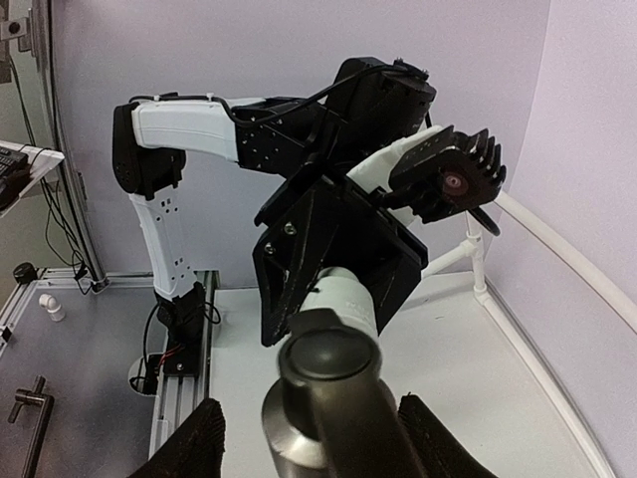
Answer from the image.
the spot at (151, 283) distance from lens:
780 mm
estimated depth of the spot at (345, 199):
185 mm
which farther the spot at (552, 80) or the spot at (101, 438):
the spot at (552, 80)
distance the spot at (214, 221) to the spot at (427, 232):
509 mm
the spot at (427, 232) depth from viewpoint:
819 mm
the spot at (214, 221) depth:
738 mm
the spot at (530, 183) z-depth:
725 mm
